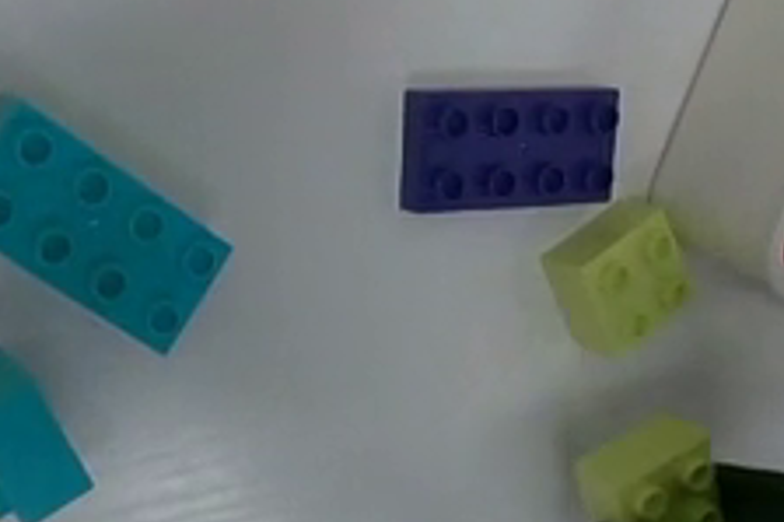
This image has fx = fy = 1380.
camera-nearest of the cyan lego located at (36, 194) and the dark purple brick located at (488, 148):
cyan lego
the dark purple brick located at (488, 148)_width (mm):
30
